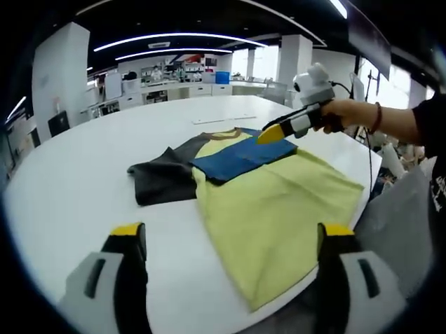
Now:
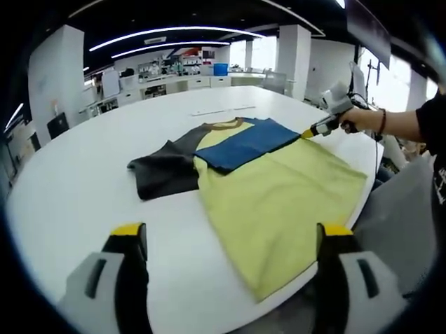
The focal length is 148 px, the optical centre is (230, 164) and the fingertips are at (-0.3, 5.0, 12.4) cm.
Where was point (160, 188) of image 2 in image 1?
[159, 195]
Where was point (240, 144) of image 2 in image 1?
[238, 155]
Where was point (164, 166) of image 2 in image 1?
[163, 173]
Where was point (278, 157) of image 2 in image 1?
[274, 169]
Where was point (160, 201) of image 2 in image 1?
[159, 207]
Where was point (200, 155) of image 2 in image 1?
[198, 165]
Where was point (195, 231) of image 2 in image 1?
[192, 239]
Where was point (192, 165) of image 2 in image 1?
[190, 175]
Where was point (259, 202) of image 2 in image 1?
[255, 213]
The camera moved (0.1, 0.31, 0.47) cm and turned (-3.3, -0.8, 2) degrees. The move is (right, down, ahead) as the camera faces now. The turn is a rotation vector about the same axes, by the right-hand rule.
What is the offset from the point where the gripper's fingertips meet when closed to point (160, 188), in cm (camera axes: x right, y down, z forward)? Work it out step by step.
In image 1: (159, 195)
Lens distortion: small
Without the rotation = (159, 195) rotated by (3.3, 0.8, -2) degrees = (163, 188)
Disparity in x = 163 − 160 = 3 px, too small to triangulate
Depth ≈ 24.4 cm
Right of the camera ≈ -12.5 cm
Down from the camera ≈ 4.5 cm
Offset = (right, down, depth) − fingertips = (-12.5, 4.5, 24.4) − (-0.3, 5.0, 12.4) = (-12.2, -0.5, 12.0) cm
Would closing now pinch that exact spot? no
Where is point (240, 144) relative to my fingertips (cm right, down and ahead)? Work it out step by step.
In image 1: (238, 155)
Lens distortion: small
Without the rotation = (238, 155) rotated by (3.3, 0.8, -2) degrees = (240, 146)
Disparity in y = 146 − 144 = 2 px, too small to triangulate
Depth ≈ 35.5 cm
Right of the camera ≈ 2.6 cm
Down from the camera ≈ -4.7 cm
Offset = (right, down, depth) − fingertips = (2.6, -4.7, 35.5) − (-0.3, 5.0, 12.4) = (2.9, -9.7, 23.1) cm
Would closing now pinch that exact spot? no
